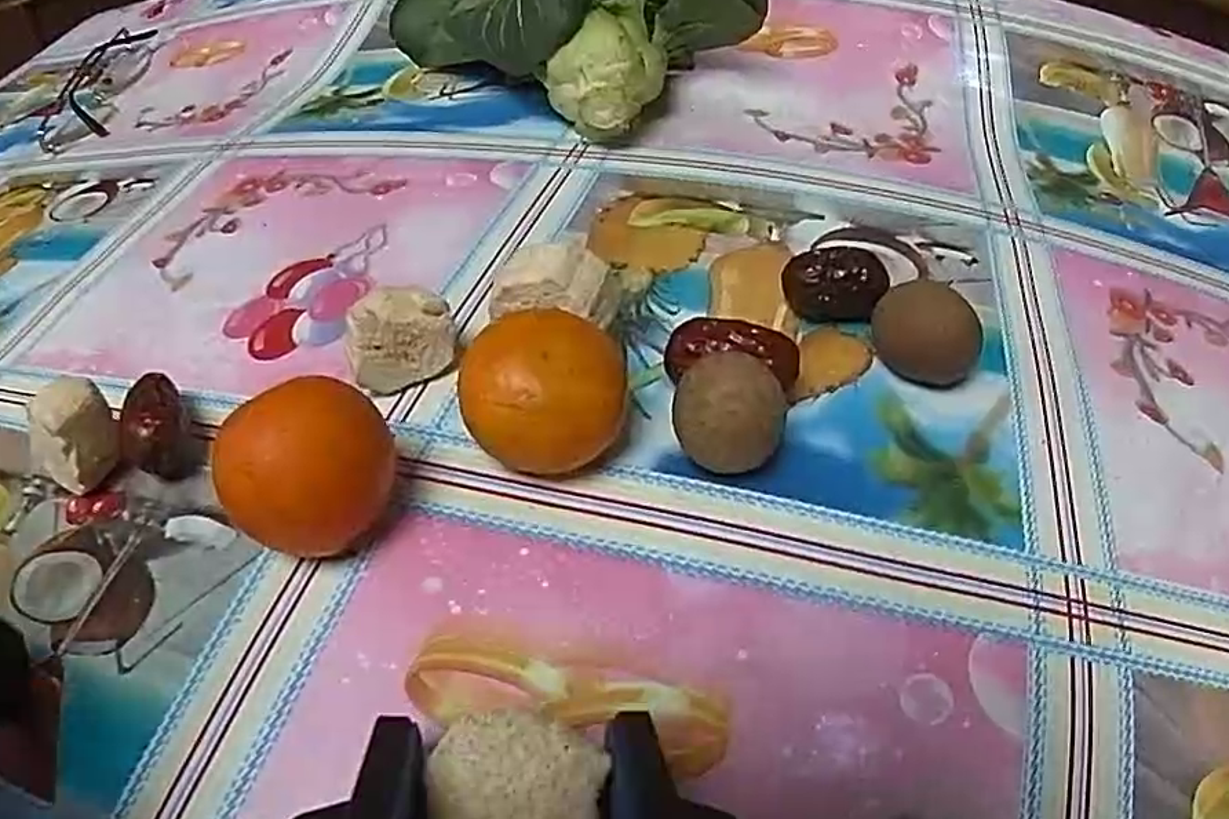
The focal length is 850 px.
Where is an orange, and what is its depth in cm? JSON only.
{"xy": [305, 458], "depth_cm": 13.4}
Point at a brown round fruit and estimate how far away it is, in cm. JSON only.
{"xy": [925, 320], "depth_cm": 15.7}
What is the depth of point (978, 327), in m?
0.156
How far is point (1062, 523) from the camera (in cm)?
13.9
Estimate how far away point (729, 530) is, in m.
0.147
